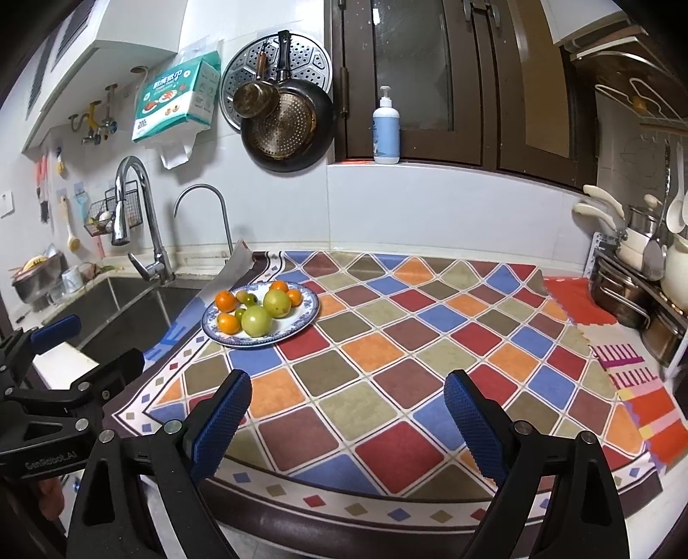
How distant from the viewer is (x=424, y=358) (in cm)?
36.2

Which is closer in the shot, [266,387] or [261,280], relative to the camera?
[266,387]

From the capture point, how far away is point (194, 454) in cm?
6.0

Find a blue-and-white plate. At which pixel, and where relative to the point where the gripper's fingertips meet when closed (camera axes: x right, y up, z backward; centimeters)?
[308, 312], offset (-7.0, 0.8, -32.9)

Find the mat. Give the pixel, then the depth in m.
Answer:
(409, 344), 0.391 m

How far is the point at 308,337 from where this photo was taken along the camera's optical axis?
41.2 cm

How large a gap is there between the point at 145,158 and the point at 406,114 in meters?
0.798

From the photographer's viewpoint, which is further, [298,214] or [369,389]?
[298,214]

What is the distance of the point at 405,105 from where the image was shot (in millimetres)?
517

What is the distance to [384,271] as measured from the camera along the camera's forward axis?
1.997ft

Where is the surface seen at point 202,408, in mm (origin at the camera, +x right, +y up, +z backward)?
(-52, -40, -78)

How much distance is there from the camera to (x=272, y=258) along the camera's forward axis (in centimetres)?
65.4

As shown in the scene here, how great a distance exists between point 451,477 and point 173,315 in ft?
2.004

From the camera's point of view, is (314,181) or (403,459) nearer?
(403,459)

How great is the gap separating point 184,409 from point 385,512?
26.8 cm

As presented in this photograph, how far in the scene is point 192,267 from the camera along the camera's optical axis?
2.329ft

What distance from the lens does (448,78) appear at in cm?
45.4

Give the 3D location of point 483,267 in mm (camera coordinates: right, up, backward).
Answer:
(318, 68, -565)

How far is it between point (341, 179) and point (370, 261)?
20.0 centimetres

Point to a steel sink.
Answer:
[125,310]
